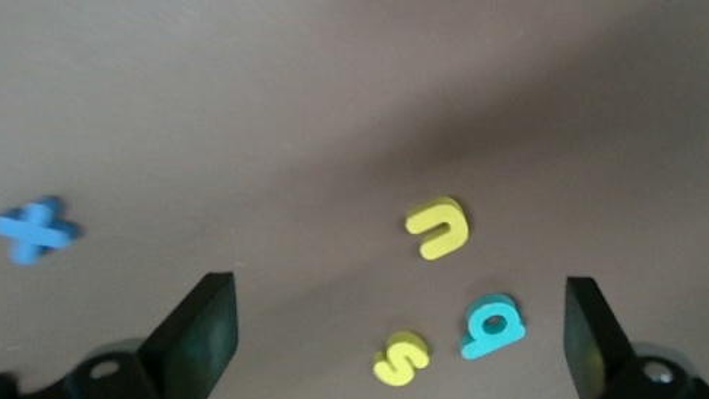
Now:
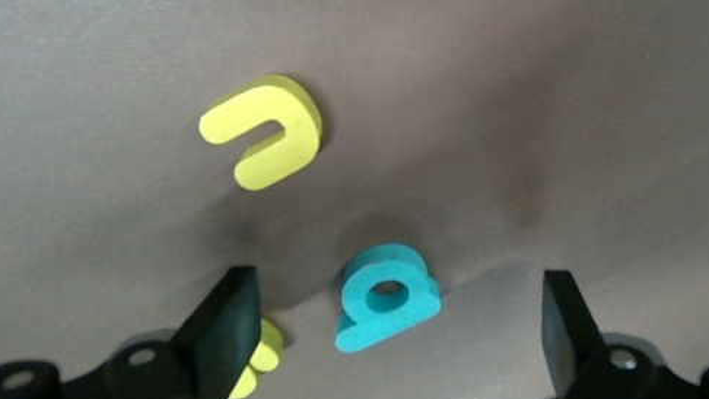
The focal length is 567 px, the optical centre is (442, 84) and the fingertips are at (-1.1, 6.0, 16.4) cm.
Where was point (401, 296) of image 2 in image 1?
[502, 325]
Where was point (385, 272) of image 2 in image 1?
[494, 310]
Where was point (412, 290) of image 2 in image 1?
[509, 321]
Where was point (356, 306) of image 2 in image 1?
[476, 329]
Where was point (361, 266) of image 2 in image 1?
[480, 306]
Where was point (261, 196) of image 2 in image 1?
[430, 263]
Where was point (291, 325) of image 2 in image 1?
[436, 340]
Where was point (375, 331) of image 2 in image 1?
[486, 345]
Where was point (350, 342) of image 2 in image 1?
[471, 352]
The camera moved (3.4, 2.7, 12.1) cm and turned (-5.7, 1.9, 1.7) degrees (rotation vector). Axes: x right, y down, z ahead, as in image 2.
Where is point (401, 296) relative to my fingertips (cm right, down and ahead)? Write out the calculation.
Same point in image 1: (502, 325)
Lens distortion: small
Without the rotation = (502, 325) rotated by (5.7, -1.9, -1.7) degrees = (487, 259)
Disparity in x = 487 - 401 = 86 px
Pixels from centre = 487 - 442 = 45 px
Depth = (focal length * move right - pixels from centre * move ahead) / disparity = (567 * 3.4 - 45 * 12.1) / 86 = (1927.8 - 544.5) / 86 = 1383.3 / 86 = 16.1 cm
Right of the camera = (x - centre x) * depth / focal length = (401 - 442) * 16.1 / 567 = -1.2 cm
Down from the camera = (y - centre y) * depth / focal length = (296 - 84) * 16.1 / 567 = 6.0 cm
Offset = (right, down, depth) - fingertips = (-1.2, 6.0, 16.1) - (-1.1, 6.0, 16.4) = (-0.1, 0.0, -0.3) cm
Between the fingers? yes
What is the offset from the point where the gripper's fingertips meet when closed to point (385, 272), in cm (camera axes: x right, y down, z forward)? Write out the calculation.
Same point in image 1: (494, 310)
Lens distortion: small
Without the rotation = (494, 310) rotated by (5.7, -1.9, -1.7) degrees = (479, 245)
Disparity in x = 479 - 385 = 94 px
Pixels from centre = 479 - 442 = 37 px
Depth = (focal length * move right - pixels from centre * move ahead) / disparity = (567 * 3.4 - 37 * 12.1) / 94 = (1927.8 - 447.7) / 94 = 1480.1 / 94 = 15.7 cm
Right of the camera = (x - centre x) * depth / focal length = (385 - 442) * 15.7 / 567 = -1.6 cm
Down from the camera = (y - centre y) * depth / focal length = (272 - 84) * 15.7 / 567 = 5.2 cm
Offset = (right, down, depth) - fingertips = (-1.6, 5.2, 15.7) - (-1.1, 6.0, 16.4) = (-0.5, -0.8, -0.7) cm
Between the fingers? yes
